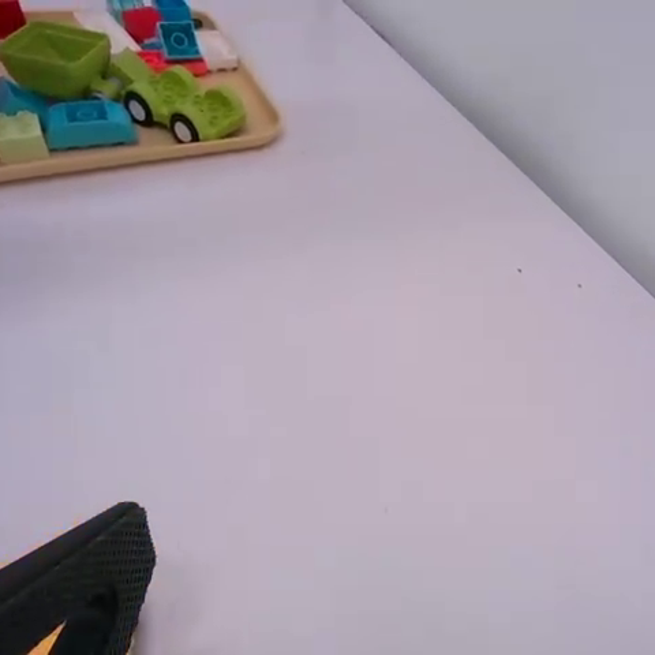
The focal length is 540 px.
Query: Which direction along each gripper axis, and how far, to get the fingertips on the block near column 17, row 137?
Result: 280mm left / 34mm up / 333mm forward
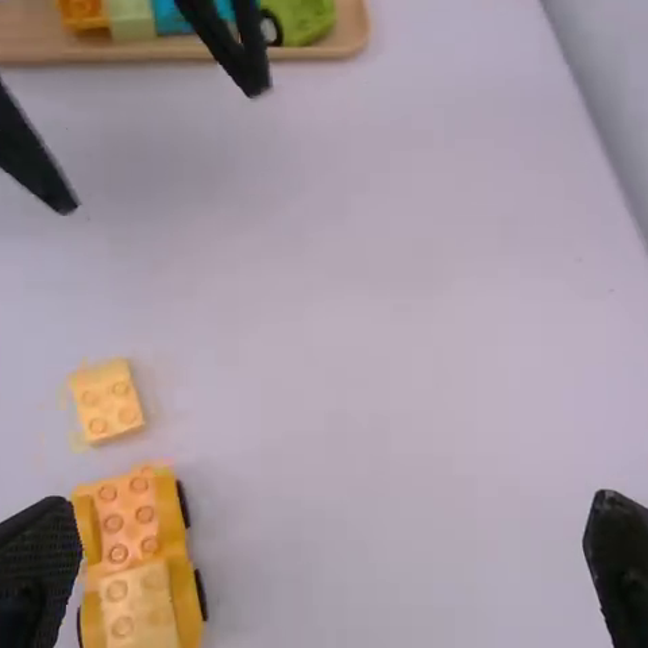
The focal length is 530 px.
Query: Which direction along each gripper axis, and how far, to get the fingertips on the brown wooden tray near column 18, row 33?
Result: 226mm left / 101mm up / 363mm forward
